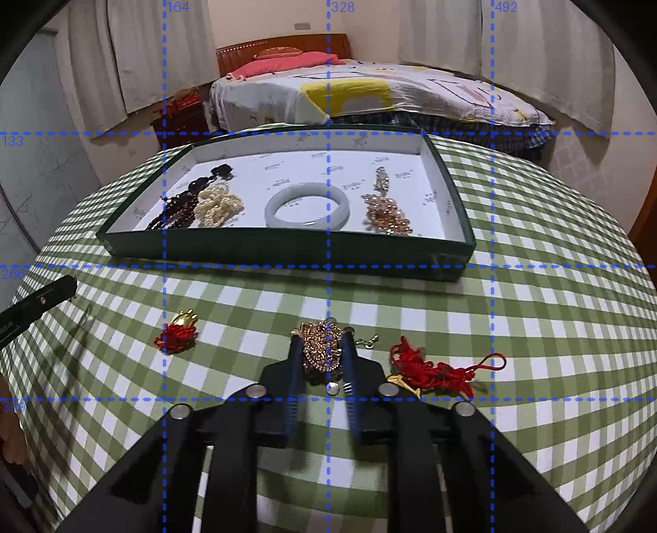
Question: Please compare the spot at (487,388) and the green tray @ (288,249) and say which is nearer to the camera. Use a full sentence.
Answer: For the spot at (487,388) versus the green tray @ (288,249), closer to the camera is the spot at (487,388).

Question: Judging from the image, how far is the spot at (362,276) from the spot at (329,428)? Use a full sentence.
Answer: The real-world distance between the spot at (362,276) and the spot at (329,428) is approximately 0.094 meters.

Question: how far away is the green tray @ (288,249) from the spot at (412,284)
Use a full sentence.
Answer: The spot at (412,284) and the green tray @ (288,249) are 0.081 meters apart.

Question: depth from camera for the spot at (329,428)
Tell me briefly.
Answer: The depth of the spot at (329,428) is 0.104 meters.

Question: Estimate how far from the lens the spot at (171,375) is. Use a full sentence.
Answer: Judging by eye, the spot at (171,375) is 0.125 meters from the camera.

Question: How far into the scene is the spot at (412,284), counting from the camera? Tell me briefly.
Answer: The spot at (412,284) is at a depth of 0.152 meters.

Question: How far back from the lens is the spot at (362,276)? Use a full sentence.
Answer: The spot at (362,276) has a depth from the camera of 0.160 meters.

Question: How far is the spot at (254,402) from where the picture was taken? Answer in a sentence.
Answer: The distance between the camera and the spot at (254,402) comes out to 0.071 meters.

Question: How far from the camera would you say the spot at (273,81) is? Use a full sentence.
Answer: Judging by eye, the spot at (273,81) is 0.533 meters from the camera.

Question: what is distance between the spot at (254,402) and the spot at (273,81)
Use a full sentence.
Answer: The vector from the spot at (254,402) to the spot at (273,81) has a length of 0.770 meters.

